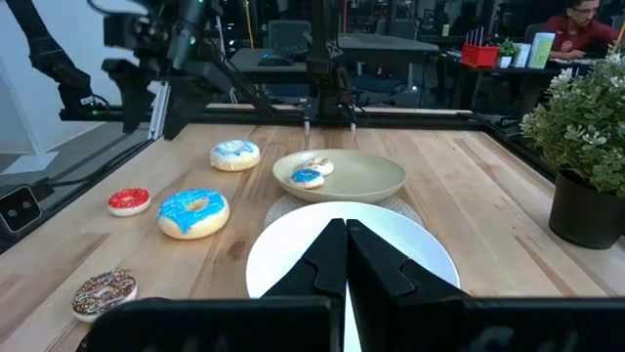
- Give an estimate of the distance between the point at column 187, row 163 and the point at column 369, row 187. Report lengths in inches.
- 12.7 inches
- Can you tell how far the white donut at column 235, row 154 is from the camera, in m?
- 0.525 metres
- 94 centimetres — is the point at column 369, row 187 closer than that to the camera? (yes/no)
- Yes
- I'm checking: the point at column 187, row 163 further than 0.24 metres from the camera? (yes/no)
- Yes
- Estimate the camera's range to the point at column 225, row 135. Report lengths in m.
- 0.696 metres
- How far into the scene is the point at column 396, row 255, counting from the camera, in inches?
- 3.0 inches
